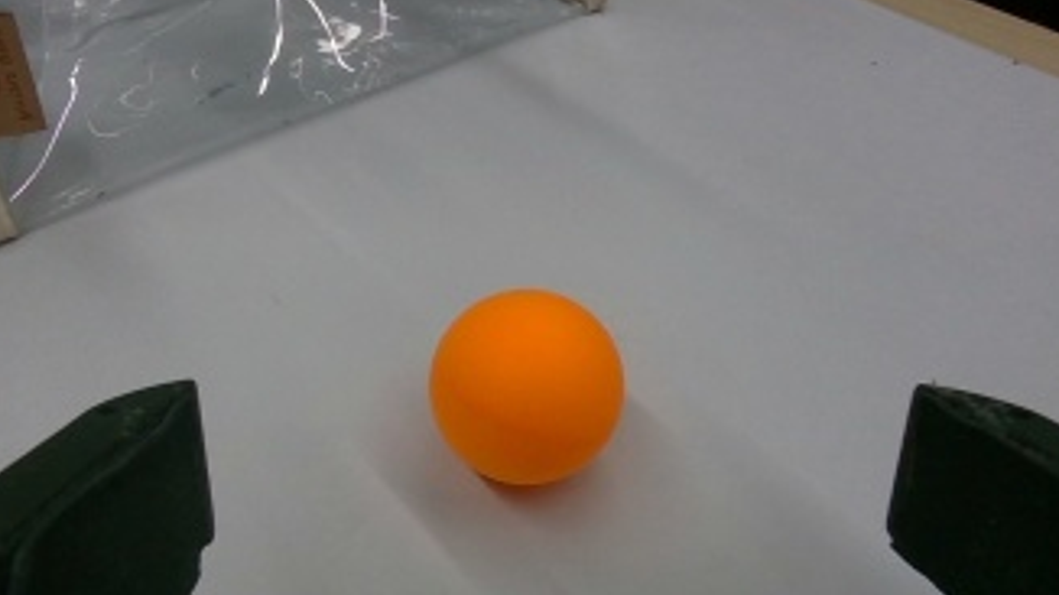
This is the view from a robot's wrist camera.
Would you mind estimating how wide the orange ball is in cm?

3.8 cm.

how far away is the orange ball from the camera in this shot
Use cm.

13.0 cm.

